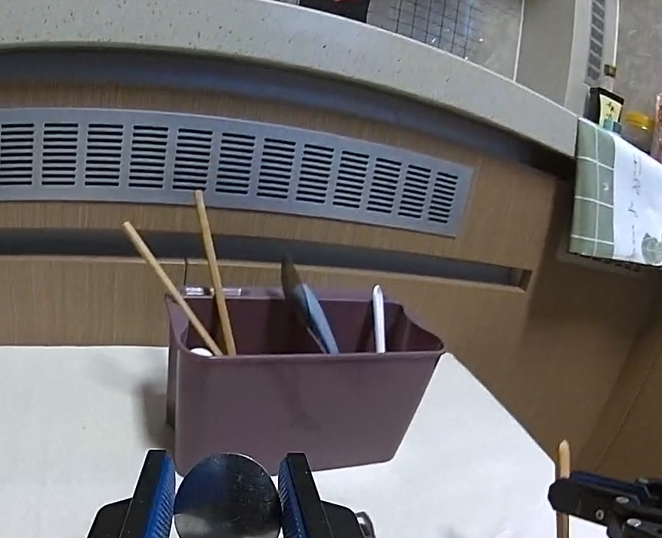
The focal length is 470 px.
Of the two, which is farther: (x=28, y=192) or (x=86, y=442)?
(x=28, y=192)

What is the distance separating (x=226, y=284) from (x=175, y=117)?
0.161 metres

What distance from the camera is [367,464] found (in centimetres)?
34.3

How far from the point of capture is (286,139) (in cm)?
40.7

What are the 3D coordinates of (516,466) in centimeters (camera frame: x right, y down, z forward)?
(17.7, 16.7, 38.1)

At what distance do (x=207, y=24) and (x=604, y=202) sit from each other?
50.1 cm

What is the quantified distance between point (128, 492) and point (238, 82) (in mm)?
328

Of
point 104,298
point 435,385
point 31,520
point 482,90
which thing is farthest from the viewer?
point 435,385

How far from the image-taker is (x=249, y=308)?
0.330 meters

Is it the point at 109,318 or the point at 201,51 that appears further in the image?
the point at 109,318

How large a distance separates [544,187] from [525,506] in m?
0.379

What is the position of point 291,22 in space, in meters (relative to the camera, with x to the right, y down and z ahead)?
(-0.022, -0.203, 0.351)

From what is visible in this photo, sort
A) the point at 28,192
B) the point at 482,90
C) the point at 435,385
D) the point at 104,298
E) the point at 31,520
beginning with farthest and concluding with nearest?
the point at 435,385 > the point at 482,90 > the point at 104,298 > the point at 28,192 > the point at 31,520

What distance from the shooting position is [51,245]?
36.1 cm

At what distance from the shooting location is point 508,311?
598 mm

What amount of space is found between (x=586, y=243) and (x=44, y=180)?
58.4 centimetres

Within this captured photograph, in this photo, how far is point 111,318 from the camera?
39.9 centimetres

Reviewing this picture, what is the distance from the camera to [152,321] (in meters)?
0.417

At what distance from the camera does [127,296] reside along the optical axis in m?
0.399

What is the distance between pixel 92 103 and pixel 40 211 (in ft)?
0.332

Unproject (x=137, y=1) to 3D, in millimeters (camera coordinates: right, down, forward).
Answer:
(-131, -209, 297)

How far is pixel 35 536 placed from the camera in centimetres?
19.9

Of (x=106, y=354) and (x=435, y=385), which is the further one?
(x=435, y=385)
